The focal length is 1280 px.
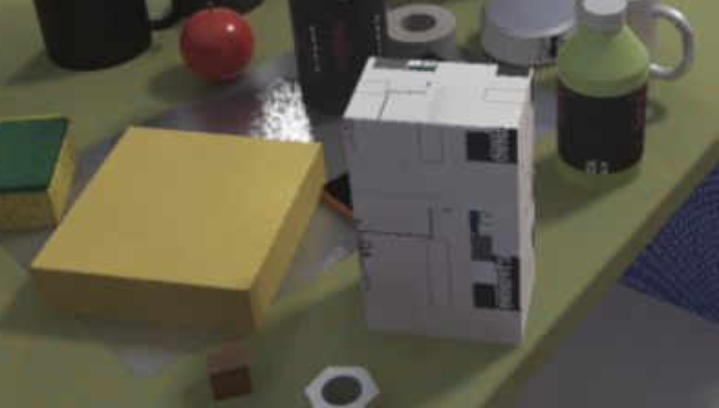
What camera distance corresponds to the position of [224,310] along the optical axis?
835mm

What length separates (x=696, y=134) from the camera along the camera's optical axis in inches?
38.19

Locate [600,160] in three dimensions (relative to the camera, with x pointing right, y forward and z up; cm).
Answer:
(17.4, 90.9, 3.1)

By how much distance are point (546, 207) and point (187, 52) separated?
33.4 cm

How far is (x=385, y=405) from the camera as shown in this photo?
783mm

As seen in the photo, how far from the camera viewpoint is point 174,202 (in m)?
0.897

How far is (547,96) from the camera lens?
102.8cm

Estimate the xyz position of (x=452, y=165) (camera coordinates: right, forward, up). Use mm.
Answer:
(54, 734, 22)

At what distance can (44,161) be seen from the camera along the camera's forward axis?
0.947 m

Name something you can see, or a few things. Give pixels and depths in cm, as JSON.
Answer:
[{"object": "block", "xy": [227, 370], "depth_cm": 78.6}, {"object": "can", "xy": [527, 26], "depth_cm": 105.0}]

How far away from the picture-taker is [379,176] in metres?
0.751

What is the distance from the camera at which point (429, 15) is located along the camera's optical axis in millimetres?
1110
